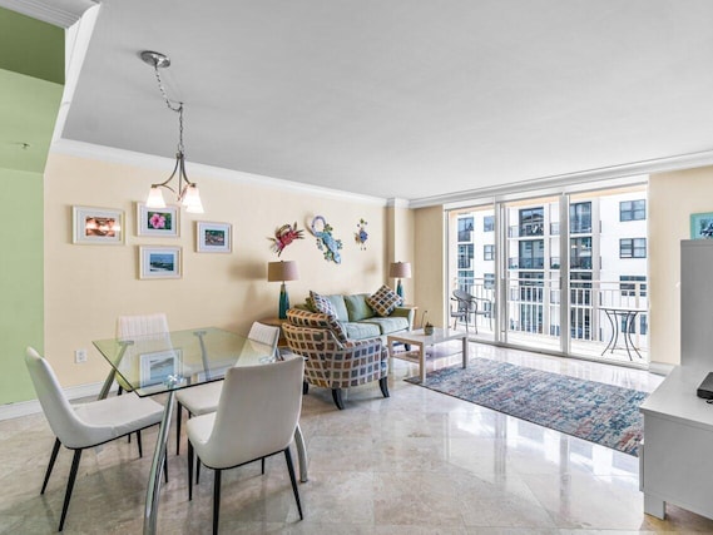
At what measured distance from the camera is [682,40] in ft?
6.27

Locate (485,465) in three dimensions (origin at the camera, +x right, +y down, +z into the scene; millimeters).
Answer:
(846, 1302, 2401)

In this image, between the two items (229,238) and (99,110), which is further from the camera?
(229,238)

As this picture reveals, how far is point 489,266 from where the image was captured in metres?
6.57

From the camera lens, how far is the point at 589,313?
18.7 feet

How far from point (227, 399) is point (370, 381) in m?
2.04

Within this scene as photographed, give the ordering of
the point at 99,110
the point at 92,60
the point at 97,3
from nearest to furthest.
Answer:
the point at 97,3 < the point at 92,60 < the point at 99,110

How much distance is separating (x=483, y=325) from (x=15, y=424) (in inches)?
262

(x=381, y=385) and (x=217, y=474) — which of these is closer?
(x=217, y=474)

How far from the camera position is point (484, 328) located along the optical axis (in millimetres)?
6979

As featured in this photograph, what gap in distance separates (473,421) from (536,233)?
12.6ft

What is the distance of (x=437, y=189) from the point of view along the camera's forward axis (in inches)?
225

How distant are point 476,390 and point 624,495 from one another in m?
1.69

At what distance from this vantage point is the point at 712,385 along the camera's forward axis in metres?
2.18

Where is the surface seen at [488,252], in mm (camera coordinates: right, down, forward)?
(2352, -270, 6543)

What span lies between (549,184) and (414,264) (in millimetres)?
2717

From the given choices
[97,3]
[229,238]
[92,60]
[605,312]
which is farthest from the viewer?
[605,312]

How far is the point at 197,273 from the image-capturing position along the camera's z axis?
4.25 m

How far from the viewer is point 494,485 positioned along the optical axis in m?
2.18

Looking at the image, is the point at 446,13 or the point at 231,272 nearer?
the point at 446,13

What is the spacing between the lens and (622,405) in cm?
337

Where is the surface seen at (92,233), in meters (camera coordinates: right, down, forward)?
(-2.61, -0.33, 3.53)

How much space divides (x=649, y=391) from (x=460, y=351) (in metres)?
1.98
